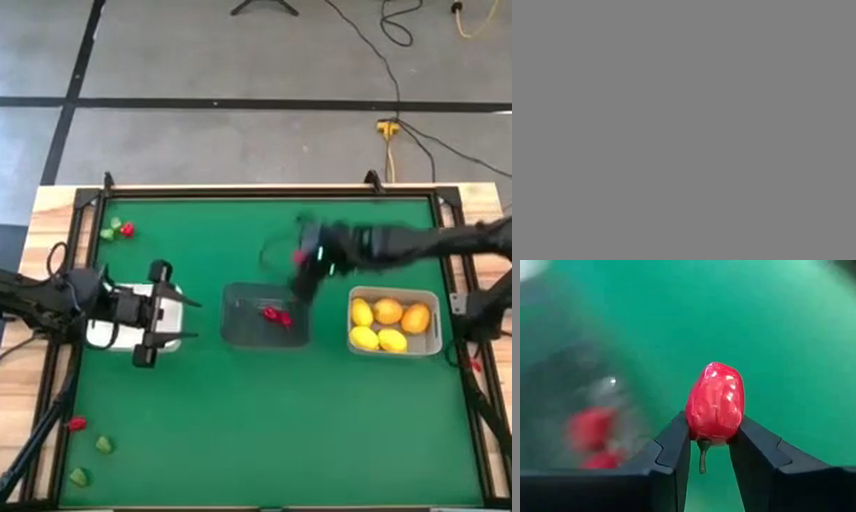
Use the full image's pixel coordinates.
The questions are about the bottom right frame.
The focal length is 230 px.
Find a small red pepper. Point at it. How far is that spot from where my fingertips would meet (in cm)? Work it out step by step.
Where the fingertips would meet: at (715, 424), depth ≈ 10.9 cm
Small red pepper: at (714, 402), depth ≈ 8.7 cm
Forward = object depth − fingertip depth = 8.7 − 10.9 = -2.2 cm
Right of the fingertips ≈ -0.2 cm
Down from the fingertips ≈ -1.2 cm
Straight-line distance = √(forward² + right² + down²) = √((-2.2)² + (-0.2)² + (-1.2)²) = 2.5 cm
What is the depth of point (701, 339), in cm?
24.2
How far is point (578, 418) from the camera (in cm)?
21.8
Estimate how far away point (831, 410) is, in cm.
21.9
